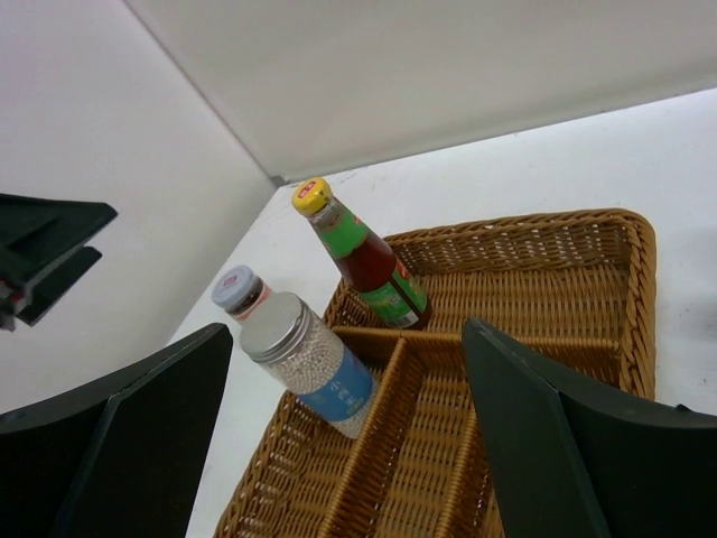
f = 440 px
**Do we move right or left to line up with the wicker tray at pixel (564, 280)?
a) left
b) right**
b)

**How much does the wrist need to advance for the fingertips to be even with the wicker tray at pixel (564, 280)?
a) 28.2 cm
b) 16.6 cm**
b)

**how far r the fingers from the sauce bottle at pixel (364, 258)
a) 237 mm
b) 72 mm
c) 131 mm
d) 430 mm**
a)

